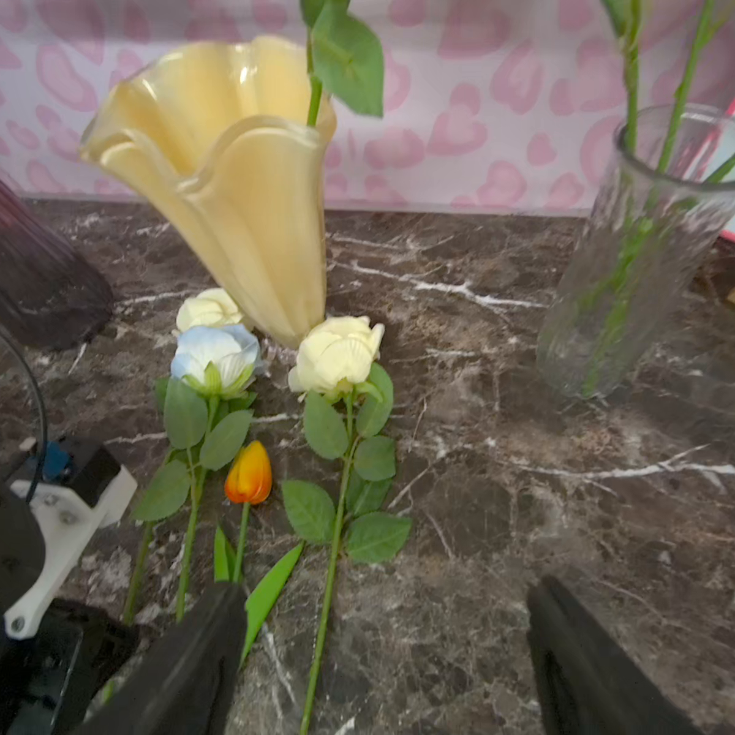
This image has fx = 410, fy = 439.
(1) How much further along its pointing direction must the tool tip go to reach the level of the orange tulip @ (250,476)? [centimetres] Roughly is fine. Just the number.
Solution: 19
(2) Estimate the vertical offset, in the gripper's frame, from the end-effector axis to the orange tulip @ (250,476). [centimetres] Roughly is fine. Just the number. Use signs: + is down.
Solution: 12
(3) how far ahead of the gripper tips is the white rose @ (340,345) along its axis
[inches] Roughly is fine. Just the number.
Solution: 10
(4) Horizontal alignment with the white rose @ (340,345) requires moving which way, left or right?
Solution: left
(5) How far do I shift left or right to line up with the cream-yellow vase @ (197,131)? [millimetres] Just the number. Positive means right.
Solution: -127
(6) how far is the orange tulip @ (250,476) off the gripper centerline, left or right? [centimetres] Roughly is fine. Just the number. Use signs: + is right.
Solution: -10
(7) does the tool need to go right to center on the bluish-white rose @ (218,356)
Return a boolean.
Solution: False
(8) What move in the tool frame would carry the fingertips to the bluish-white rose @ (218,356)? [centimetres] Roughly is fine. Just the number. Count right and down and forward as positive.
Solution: -14, 6, 25
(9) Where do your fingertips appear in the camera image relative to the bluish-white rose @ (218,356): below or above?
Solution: Below
